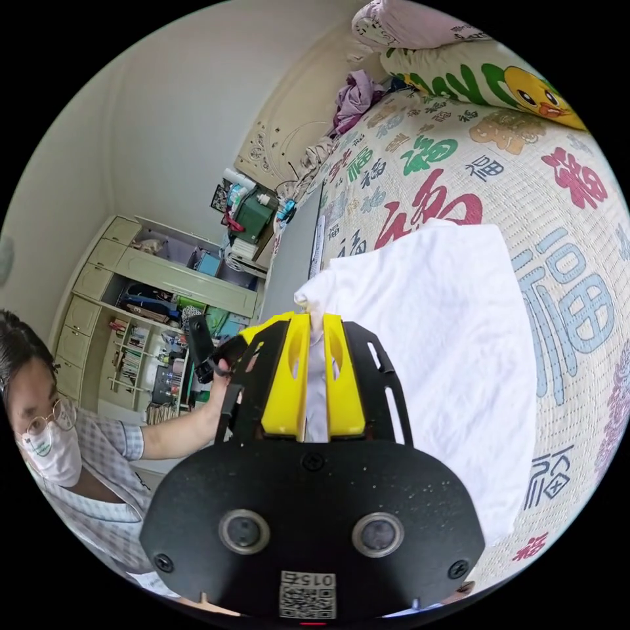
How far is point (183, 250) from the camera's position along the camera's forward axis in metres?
2.587

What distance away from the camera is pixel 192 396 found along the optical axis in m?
2.240

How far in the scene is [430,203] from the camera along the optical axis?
0.294 metres

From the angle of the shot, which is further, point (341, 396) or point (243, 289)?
point (243, 289)

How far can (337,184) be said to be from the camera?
0.760 metres

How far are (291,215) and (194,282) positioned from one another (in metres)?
2.082

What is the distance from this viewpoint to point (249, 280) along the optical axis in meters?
3.224

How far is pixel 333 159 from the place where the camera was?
0.942 m

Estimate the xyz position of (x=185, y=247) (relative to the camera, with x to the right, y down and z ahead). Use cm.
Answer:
(-230.3, -125.7, 261.2)

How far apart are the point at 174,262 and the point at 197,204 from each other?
112.4 cm

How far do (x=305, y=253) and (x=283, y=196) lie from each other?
1048mm

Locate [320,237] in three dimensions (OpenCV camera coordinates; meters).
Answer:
(0.014, -0.333, 0.711)

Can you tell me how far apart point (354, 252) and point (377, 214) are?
12.7 centimetres

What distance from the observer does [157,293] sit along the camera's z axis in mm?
2203

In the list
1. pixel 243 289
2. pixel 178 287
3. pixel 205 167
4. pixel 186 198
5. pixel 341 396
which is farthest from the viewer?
pixel 243 289

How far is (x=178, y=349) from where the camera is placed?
235.8cm

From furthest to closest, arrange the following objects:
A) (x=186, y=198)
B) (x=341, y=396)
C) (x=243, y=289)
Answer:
(x=243, y=289), (x=186, y=198), (x=341, y=396)

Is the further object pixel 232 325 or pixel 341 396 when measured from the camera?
pixel 232 325

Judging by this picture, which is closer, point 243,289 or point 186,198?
point 186,198

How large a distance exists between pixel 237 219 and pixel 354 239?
1.873m

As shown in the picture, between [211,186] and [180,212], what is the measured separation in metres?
0.737

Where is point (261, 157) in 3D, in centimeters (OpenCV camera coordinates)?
(-55.9, -162.4, 138.7)

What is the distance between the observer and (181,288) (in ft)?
7.684
